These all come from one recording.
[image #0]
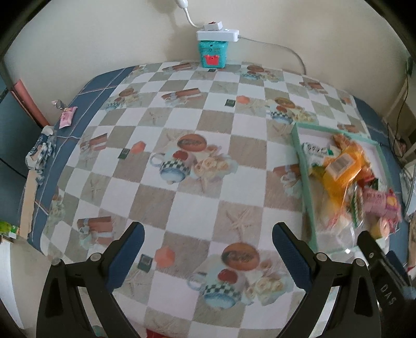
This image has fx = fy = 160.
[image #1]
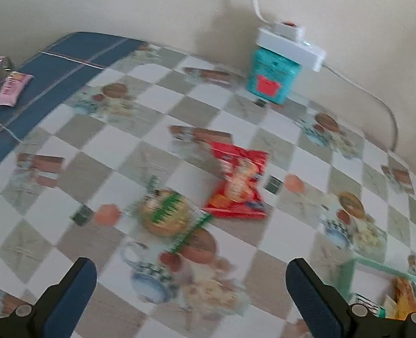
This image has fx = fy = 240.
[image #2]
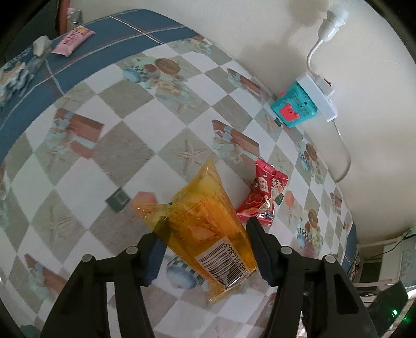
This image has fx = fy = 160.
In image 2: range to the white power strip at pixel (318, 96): 0.231 m
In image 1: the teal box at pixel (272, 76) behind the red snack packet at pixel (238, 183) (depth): 0.118 m
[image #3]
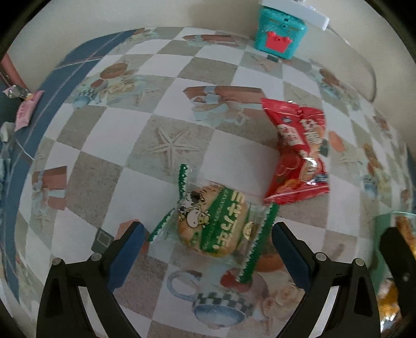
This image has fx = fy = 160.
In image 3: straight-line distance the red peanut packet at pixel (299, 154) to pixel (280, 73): 0.165 m
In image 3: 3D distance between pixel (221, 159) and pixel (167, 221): 0.067 m
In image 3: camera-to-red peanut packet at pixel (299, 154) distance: 0.095 m
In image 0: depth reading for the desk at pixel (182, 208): 0.225 m
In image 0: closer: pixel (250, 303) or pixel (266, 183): pixel (250, 303)
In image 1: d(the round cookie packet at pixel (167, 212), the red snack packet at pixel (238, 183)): 0.080 m
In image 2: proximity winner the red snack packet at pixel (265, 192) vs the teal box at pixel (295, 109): the red snack packet
